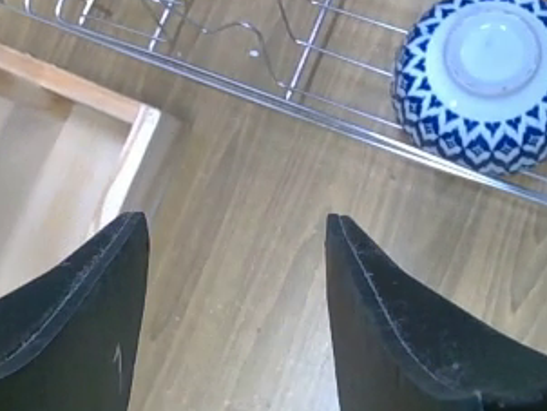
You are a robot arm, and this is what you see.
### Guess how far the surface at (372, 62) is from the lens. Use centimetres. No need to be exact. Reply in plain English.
That's 48 centimetres.

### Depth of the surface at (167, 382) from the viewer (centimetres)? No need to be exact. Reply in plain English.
49 centimetres from the camera.

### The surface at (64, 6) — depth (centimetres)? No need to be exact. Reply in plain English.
Roughly 55 centimetres.

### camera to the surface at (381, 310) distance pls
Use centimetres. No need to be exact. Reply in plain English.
I'd say 9 centimetres.

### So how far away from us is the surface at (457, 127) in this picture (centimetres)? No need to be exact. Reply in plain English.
The camera is 39 centimetres from the surface at (457, 127).

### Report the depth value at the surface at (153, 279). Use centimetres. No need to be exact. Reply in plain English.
Its depth is about 50 centimetres.

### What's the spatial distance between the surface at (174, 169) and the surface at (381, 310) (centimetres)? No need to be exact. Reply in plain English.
42 centimetres

